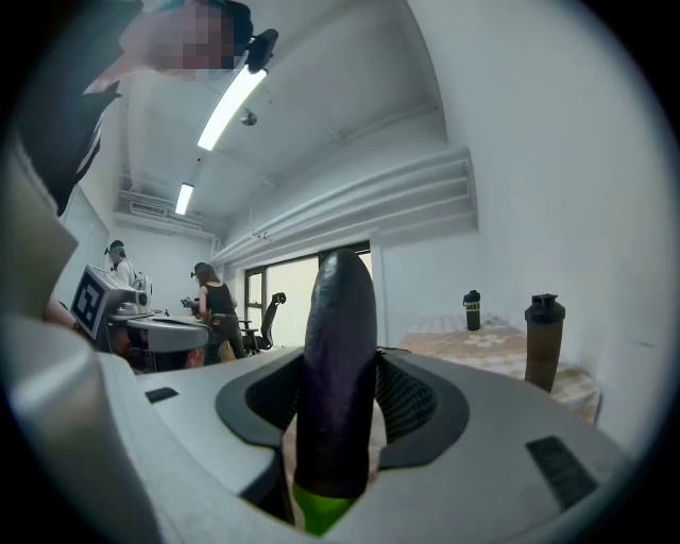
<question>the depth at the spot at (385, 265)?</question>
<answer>Maybe 1.62 metres.</answer>
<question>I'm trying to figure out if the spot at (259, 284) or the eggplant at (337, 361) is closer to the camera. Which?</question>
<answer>The eggplant at (337, 361) is the nearer one.</answer>
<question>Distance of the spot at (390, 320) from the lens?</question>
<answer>1.53 metres.</answer>
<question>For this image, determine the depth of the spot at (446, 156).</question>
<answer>I'd estimate 0.86 metres.</answer>
